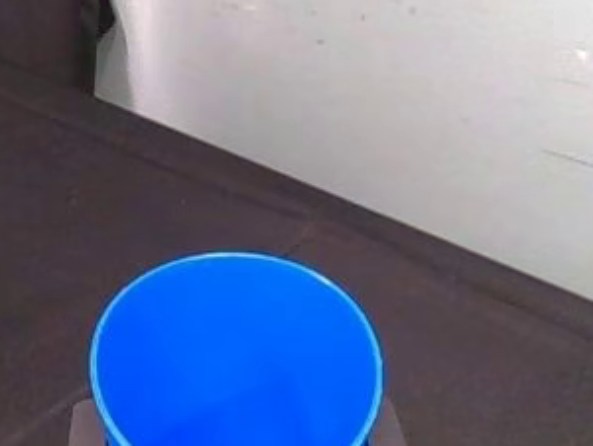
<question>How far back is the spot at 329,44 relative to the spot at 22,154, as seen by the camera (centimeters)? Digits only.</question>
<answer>26.8</answer>
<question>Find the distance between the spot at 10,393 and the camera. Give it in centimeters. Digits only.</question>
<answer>34.5</answer>
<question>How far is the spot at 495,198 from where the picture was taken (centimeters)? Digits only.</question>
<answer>76.1</answer>
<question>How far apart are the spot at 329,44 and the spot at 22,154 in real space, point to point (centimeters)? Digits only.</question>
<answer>37.9</answer>
